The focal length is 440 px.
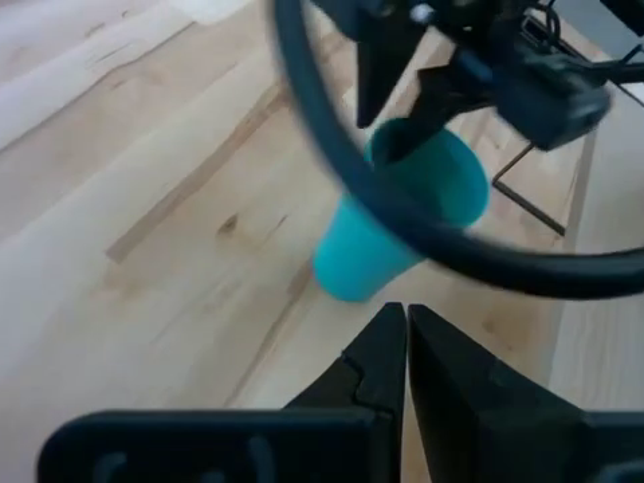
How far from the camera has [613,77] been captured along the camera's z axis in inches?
21.84

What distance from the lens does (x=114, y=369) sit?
26.4cm

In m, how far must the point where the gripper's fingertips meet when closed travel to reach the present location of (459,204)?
0.173

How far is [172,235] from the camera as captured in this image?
312mm

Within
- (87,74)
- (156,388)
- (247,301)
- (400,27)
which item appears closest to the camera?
(400,27)

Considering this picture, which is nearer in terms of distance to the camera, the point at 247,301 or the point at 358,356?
the point at 358,356

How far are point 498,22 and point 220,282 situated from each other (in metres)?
0.228

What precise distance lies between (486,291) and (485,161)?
0.158 metres

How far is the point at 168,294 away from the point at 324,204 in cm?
14.0

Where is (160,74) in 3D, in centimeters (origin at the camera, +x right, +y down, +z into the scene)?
(-13.2, -13.8, 37.4)

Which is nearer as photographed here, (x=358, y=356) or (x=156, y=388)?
(x=358, y=356)

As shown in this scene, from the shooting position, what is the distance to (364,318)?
12.85 inches

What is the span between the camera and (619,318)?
0.204 meters

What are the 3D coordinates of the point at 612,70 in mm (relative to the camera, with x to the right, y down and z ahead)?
(397, -235, 554)

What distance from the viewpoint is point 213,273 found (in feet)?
1.012

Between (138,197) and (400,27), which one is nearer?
(400,27)

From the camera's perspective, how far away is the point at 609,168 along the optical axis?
26.4cm

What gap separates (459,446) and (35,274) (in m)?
0.286

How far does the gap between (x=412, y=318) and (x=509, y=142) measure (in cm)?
45.8

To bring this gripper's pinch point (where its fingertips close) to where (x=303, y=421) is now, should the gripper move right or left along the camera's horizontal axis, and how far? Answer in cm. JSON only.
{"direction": "left", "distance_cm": 2.3}

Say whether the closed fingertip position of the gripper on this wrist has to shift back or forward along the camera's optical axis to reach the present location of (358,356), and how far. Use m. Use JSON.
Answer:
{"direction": "back", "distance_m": 0.034}

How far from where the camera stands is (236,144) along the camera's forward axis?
365mm

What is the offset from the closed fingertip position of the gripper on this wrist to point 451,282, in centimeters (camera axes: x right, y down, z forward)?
(9.0, 1.5, 25.7)

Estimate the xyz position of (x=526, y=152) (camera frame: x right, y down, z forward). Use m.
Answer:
(0.237, -0.103, 0.481)

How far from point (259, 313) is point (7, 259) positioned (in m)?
0.151

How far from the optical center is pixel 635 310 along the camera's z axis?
0.211 metres

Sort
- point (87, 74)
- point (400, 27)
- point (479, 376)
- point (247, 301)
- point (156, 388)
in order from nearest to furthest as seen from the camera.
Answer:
point (479, 376)
point (400, 27)
point (156, 388)
point (247, 301)
point (87, 74)
